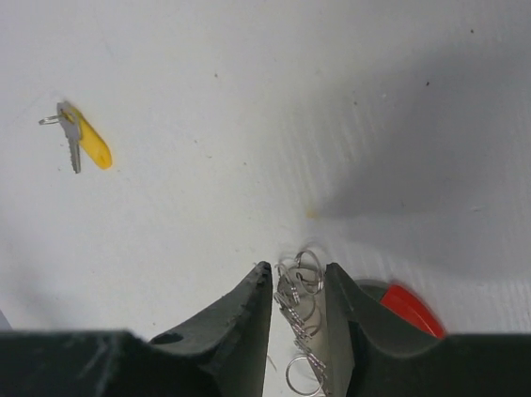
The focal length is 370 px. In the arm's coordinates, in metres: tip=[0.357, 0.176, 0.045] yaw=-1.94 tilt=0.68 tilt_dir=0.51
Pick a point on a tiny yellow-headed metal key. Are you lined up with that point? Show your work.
Tiny yellow-headed metal key: at (80, 133)
Spot straight below the gripper: (331, 242)
Error right in the image ≈ -0.188 m
Error up in the image ≈ 0.030 m
Image right, in the arm's axes = (cos(yaw), sin(yaw)) = (cos(-1.94), sin(-1.94)) = (-0.361, -0.933)
Image up, in the arm's axes = (-sin(yaw), cos(yaw)) = (0.933, -0.361)
Move = error right · image right + error up · image up = -0.188 · (-0.361, -0.933) + 0.030 · (0.933, -0.361) = (0.096, 0.165) m
Goal = tip + move = (0.357, 0.176) + (0.096, 0.165) = (0.453, 0.341) m
Length of the move = √(0.096² + 0.165²) = 0.191 m
Lined up (within 0.02 m)? 0.191 ≥ 0.02, so no
